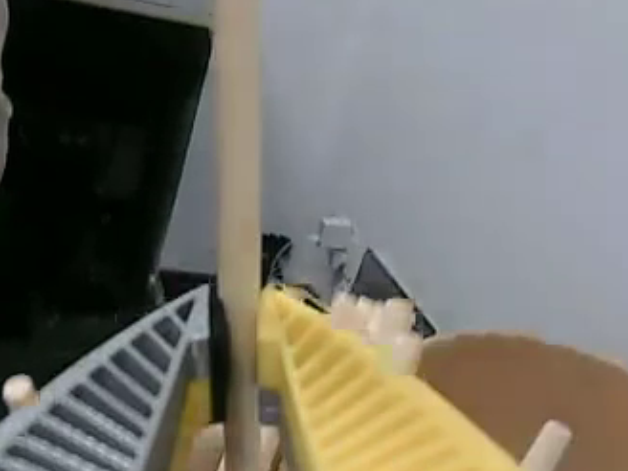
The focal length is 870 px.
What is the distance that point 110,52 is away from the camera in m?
1.455

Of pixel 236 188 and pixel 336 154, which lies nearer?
pixel 236 188

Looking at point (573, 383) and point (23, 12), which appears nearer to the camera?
point (573, 383)

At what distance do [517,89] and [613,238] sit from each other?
0.261m

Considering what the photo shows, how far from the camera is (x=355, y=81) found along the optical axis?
1517 millimetres

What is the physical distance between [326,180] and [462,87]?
15.54 inches

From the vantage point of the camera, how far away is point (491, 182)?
1.190 meters

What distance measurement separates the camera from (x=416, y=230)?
1347 millimetres

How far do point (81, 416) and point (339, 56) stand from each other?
4.937 feet

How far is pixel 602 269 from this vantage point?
1.000 metres

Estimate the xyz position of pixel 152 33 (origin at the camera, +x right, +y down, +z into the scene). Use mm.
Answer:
(-275, -343, 1447)

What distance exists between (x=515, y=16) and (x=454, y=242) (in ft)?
1.070

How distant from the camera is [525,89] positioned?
3.735 feet

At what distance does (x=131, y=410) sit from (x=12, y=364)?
37.9 cm

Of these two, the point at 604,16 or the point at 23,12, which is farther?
the point at 23,12

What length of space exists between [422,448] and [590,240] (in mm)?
974

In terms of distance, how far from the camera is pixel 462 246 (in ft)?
4.061

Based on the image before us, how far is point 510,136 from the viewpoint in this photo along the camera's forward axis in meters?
1.157

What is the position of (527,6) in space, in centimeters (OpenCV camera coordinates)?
(28.3, -30.3, 114.4)

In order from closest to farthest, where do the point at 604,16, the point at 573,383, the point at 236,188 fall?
1. the point at 236,188
2. the point at 573,383
3. the point at 604,16

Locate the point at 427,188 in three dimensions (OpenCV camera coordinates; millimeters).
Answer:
(172, -71, 1322)

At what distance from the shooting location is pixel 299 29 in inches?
63.37

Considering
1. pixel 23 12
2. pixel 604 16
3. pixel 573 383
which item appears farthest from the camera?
pixel 23 12
